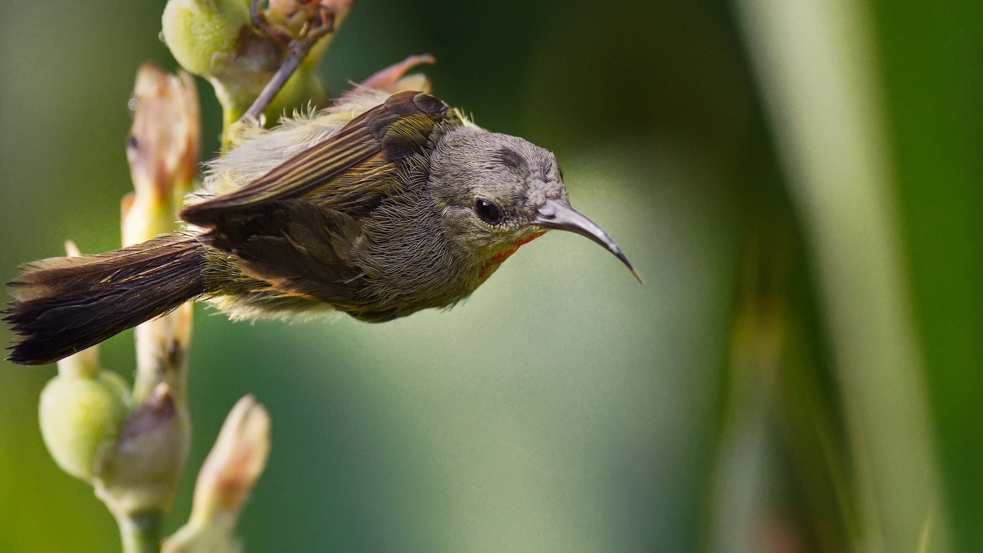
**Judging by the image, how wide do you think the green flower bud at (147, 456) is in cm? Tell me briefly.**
The real-world width of the green flower bud at (147, 456) is close to 1.1 cm.

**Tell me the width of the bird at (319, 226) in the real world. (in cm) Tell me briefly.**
The real-world width of the bird at (319, 226) is close to 3.1 cm.

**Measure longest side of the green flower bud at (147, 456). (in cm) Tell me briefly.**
Judging from the image, the green flower bud at (147, 456) is about 2.1 cm long.

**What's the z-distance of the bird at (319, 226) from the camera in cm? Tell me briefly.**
The estimated depth of the bird at (319, 226) from the camera is 22.2 cm.

